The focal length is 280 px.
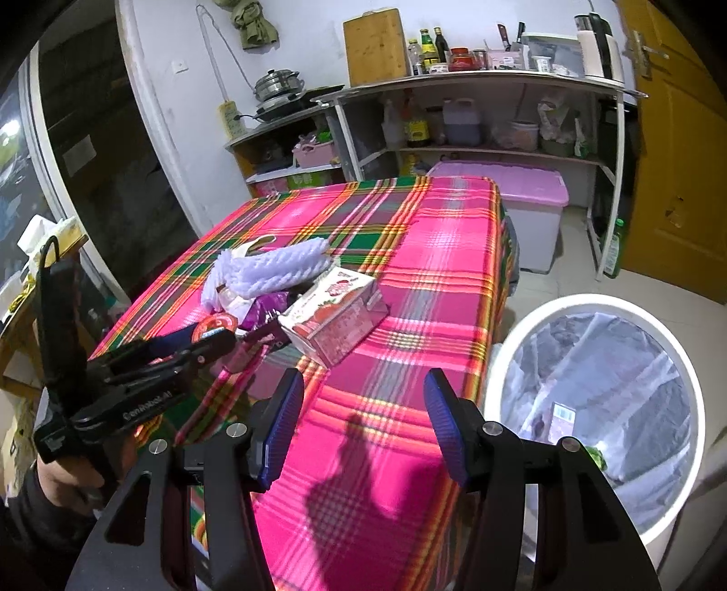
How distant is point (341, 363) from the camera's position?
8.17 inches

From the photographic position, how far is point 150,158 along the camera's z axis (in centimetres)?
215.4

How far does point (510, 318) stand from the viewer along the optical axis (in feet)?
2.65

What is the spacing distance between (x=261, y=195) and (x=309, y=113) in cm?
66.7

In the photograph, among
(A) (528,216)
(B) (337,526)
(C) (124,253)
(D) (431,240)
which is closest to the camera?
(B) (337,526)

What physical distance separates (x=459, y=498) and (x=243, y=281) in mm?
228

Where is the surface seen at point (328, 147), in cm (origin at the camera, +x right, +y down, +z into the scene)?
(-13.5, -63.9, 99.5)

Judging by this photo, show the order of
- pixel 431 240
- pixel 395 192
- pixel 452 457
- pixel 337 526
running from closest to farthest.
pixel 452 457 < pixel 337 526 < pixel 431 240 < pixel 395 192

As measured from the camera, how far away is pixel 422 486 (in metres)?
0.13

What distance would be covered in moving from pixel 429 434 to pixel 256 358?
162mm

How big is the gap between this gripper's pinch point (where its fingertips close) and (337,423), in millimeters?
61

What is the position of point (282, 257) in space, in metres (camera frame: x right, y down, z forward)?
(-0.072, -0.043, 0.246)

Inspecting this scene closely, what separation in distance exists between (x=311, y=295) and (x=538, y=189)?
0.88 meters

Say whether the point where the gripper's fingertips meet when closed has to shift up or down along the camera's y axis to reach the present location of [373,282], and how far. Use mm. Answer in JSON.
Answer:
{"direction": "up", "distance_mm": 54}

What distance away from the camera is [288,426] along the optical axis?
91mm

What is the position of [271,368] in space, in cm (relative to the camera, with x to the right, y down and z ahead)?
(-7.5, 5.3, 22.2)

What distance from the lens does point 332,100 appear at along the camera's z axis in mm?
847

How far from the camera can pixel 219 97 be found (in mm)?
1039

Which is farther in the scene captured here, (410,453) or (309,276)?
(309,276)

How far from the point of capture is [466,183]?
40.0 centimetres

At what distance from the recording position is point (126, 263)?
7.528 feet

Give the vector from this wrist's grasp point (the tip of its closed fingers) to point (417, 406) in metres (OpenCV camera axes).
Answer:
(0.035, 0.028, 0.039)

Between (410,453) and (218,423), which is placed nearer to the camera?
(410,453)

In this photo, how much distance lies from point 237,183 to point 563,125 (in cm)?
160.4

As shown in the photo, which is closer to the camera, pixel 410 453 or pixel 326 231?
pixel 410 453

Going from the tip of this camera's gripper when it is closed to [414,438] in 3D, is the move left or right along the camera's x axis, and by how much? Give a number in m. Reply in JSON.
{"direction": "right", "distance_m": 0.030}

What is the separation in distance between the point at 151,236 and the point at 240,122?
7.199 feet
